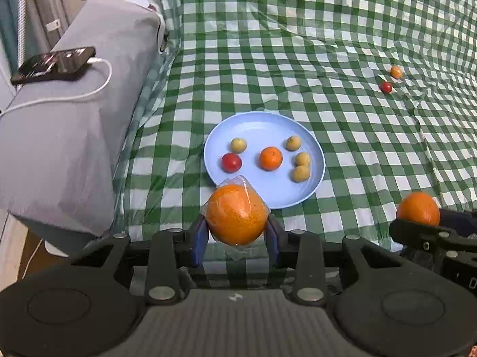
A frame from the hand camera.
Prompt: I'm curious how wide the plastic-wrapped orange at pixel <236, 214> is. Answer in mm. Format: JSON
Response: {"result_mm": 32}

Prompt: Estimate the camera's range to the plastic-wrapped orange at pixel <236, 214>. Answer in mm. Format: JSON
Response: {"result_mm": 127}

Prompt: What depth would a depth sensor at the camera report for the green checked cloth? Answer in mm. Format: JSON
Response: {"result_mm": 643}

